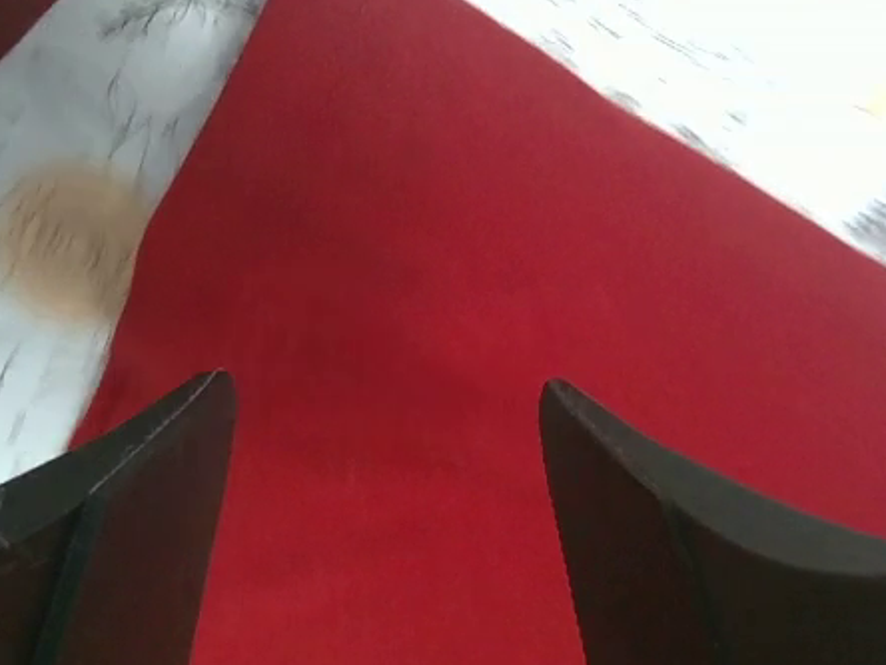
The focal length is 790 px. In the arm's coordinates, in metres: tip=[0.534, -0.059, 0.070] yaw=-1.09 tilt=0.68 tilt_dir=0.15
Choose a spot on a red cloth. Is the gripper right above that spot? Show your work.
Red cloth: at (410, 226)
Spot straight below the gripper: (330, 322)
Error right in the image ≈ 0.020 m
Error up in the image ≈ 0.023 m
Image right, in the arm's axes = (cos(yaw), sin(yaw)) = (cos(-1.09), sin(-1.09)) = (0.462, -0.887)
Image up, in the arm's axes = (-sin(yaw), cos(yaw)) = (0.887, 0.462)
Move = error right × image right + error up × image up = 0.020 × (0.462, -0.887) + 0.023 × (0.887, 0.462) = (0.030, -0.007) m
Target = tip + move = (0.534, -0.059) + (0.030, -0.007) = (0.564, -0.066) m
Distance to move = √(0.030² + (-0.007)²) = 0.031 m
Lined up (within 0.02 m)? 0.031 ≥ 0.02, so no
